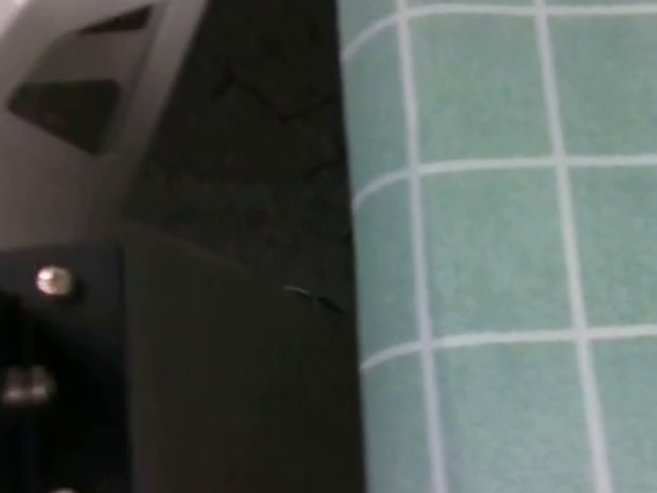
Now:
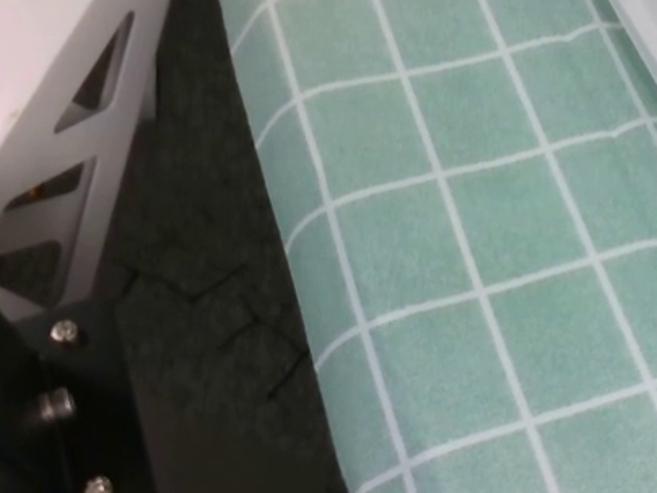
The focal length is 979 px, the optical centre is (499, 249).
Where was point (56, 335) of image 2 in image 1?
[44, 286]
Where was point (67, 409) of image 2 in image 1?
[40, 393]
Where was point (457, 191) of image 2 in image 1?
[579, 189]
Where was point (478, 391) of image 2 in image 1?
[549, 466]
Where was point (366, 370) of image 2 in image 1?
[418, 401]
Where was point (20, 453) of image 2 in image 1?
out of view
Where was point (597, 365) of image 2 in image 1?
out of view
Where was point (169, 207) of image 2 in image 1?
[275, 14]
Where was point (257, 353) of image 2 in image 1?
[335, 188]
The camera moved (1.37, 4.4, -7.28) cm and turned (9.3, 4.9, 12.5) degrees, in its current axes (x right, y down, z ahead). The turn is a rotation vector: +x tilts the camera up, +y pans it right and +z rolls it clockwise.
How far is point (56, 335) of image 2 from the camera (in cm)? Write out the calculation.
Same point in image 1: (44, 286)
Lens distortion: small
With the camera's turn undone = (44, 286) rotated by (-9.3, -4.9, -12.5) degrees = (-38, 567)
Shift in y = 567 - 335 = 232 px
Pixels from centre = 567 - 249 = 318 px
Depth = (focal length × move down - pixels from centre × move ahead) / shift = (979 × 4.4 - 318 × (-7.28)) / 232 = (4307.6 - (-2315.04)) / 232 = 6622.64 / 232 = 28.5 cm
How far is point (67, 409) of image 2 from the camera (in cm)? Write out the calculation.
Same point in image 1: (40, 393)
Lens distortion: small
With the camera's turn undone = (40, 393) rotated by (-9.3, -4.9, -12.5) degrees = (-26, 687)
Shift in y = 687 - 409 = 278 px
Pixels from centre = 687 - 249 = 438 px
Depth = (focal length × move down - pixels from centre × move ahead) / shift = (979 × 4.4 - 438 × (-7.28)) / 278 = (4307.6 - (-3188.64)) / 278 = 7496.24 / 278 = 27.0 cm
